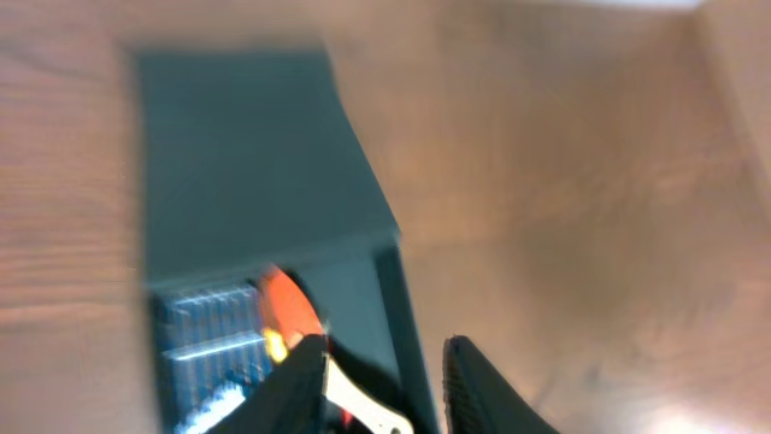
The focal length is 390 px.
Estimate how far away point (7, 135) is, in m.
0.319
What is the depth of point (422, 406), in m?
0.330
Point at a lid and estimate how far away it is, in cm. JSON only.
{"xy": [263, 191], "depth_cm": 32.1}
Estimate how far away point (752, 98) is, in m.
0.652
